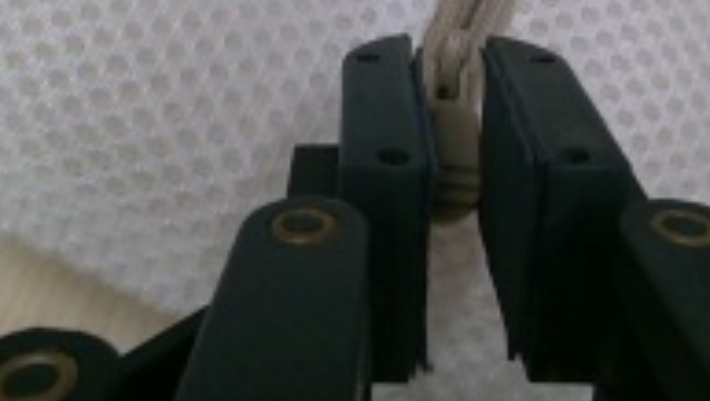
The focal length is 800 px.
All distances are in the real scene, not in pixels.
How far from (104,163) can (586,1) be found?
3.33 inches

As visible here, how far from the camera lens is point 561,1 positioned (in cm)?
13.3

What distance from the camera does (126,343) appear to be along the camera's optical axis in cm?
12.6

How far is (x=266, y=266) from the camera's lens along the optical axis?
0.223 ft

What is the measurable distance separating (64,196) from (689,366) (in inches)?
3.96

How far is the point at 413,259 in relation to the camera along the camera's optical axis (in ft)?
0.258

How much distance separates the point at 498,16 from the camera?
13.0cm

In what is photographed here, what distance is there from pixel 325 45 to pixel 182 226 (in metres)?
0.037

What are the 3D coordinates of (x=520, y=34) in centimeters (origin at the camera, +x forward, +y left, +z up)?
(13.1, -2.8, 2.8)

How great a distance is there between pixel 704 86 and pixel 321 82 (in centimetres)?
6.5

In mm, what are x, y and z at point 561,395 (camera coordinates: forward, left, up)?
(123, -31, -29)

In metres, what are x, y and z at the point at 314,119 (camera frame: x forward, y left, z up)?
(0.130, 0.006, 0.013)

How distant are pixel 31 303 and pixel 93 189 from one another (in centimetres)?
1.9

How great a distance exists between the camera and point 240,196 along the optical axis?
0.424 ft

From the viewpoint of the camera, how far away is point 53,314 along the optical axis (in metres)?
0.127

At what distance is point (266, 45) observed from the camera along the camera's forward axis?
0.131 metres

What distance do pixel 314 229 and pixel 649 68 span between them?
0.083 meters

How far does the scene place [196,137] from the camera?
130 millimetres
